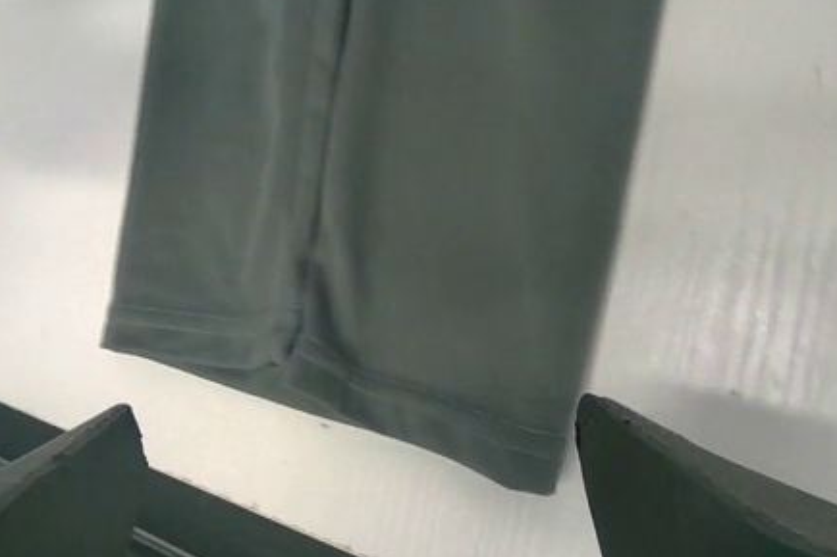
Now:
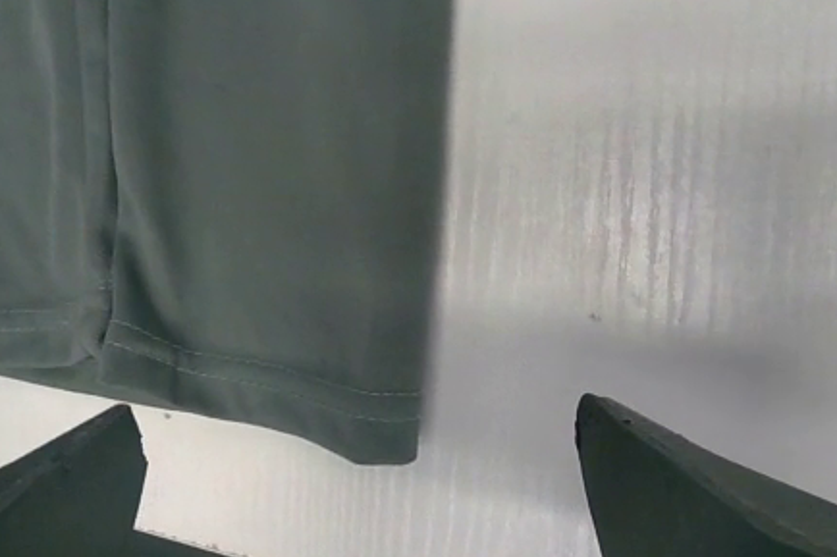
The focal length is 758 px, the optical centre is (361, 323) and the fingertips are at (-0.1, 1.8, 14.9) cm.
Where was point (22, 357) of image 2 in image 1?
[204, 356]
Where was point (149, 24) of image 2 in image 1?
[371, 92]
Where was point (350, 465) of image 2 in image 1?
[489, 491]
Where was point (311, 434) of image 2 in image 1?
[462, 457]
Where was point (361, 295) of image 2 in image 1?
[525, 345]
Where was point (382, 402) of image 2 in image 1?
[532, 438]
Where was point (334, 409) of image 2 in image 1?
[488, 438]
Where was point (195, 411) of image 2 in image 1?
[359, 424]
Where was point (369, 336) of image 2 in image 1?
[526, 380]
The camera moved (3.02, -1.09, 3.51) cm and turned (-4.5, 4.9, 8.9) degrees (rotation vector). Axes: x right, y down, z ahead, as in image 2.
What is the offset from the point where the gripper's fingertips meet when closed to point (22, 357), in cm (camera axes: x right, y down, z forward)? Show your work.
Same point in image 1: (204, 356)
Lens distortion: small
With the camera's turn undone = (204, 356) rotated by (4.5, -4.9, -8.9) degrees = (138, 326)
Parallax in x = 138 - 22 = 116 px
Pixels from centre = 138 - 361 = -223 px
Depth = (focal length * move right - pixels from centre * move ahead) / parallax = (758 * 3.02 - (-223) * 3.51) / 116 = (2289.16 - (-782.73)) / 116 = 3071.89 / 116 = 26.5 cm
Right of the camera = (x - centre x) * depth / focal length = (22 - 361) * 26.5 / 758 = -11.9 cm
Down from the camera = (y - centre y) * depth / focal length = (357 - 323) * 26.5 / 758 = 1.2 cm
Offset = (right, down, depth) - fingertips = (-11.9, 1.2, 26.5) - (-0.1, 1.8, 14.9) = (-11.8, -0.6, 11.6) cm
Between the fingers? no
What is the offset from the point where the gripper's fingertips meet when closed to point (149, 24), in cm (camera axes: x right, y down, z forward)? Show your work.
Same point in image 1: (371, 92)
Lens distortion: small
With the camera's turn undone = (371, 92) rotated by (4.5, -4.9, -8.9) degrees = (264, 31)
Parallax in x = 264 - 149 = 115 px
Pixels from centre = 264 - 361 = -97 px
Depth = (focal length * move right - pixels from centre * move ahead) / parallax = (758 * 3.02 - (-97) * 3.51) / 115 = (2289.16 - (-340.47)) / 115 = 2629.63 / 115 = 22.9 cm
Right of the camera = (x - centre x) * depth / focal length = (149 - 361) * 22.9 / 758 = -6.4 cm
Down from the camera = (y - centre y) * depth / focal length = (24 - 323) * 22.9 / 758 = -9.0 cm
Offset = (right, down, depth) - fingertips = (-6.4, -9.0, 22.9) - (-0.1, 1.8, 14.9) = (-6.3, -10.8, 8.0) cm
Between the fingers? no
